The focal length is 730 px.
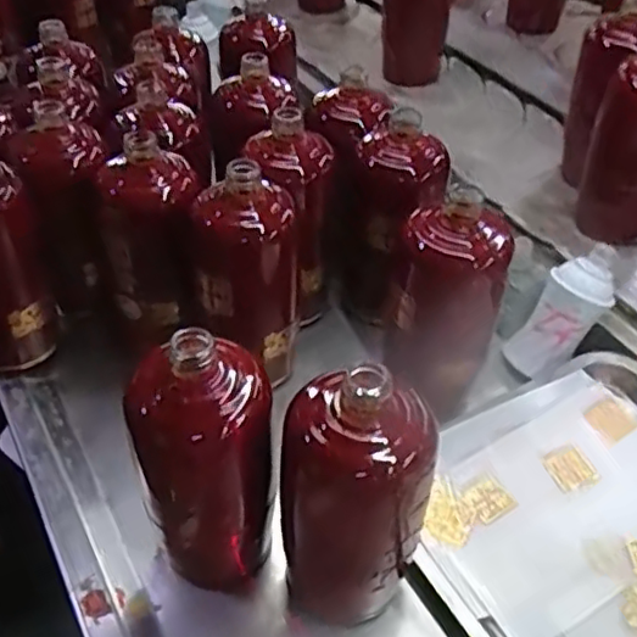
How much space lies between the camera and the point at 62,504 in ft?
1.70

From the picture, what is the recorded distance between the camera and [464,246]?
1.672ft

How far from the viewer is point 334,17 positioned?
1177 millimetres

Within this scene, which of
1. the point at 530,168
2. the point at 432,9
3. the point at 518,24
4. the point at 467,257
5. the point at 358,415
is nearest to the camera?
the point at 358,415

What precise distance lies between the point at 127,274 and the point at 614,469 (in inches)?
15.73

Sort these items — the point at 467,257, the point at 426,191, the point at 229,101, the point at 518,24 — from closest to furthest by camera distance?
1. the point at 467,257
2. the point at 426,191
3. the point at 229,101
4. the point at 518,24

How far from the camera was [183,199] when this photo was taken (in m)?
0.55

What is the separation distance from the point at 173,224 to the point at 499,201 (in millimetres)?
372

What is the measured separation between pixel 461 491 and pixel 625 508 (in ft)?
0.38

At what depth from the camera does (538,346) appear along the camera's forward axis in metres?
0.62

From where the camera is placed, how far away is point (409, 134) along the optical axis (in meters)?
0.60

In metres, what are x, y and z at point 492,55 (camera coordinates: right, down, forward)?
(0.240, -0.362, 1.029)

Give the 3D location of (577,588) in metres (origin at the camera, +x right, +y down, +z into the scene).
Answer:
(0.172, 0.180, 0.486)

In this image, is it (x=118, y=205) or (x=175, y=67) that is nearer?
(x=118, y=205)

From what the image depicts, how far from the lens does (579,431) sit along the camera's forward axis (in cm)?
57.0

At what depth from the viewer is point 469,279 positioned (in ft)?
1.70

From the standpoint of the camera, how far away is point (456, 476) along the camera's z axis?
542mm

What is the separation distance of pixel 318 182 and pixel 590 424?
287 mm

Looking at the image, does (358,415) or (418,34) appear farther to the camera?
(418,34)

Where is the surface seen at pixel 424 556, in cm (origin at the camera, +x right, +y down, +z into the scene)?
(7.0, 15.8, 48.5)

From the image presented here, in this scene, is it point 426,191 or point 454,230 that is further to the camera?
point 426,191

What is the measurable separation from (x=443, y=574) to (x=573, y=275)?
0.28m

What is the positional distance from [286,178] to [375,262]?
3.87 inches
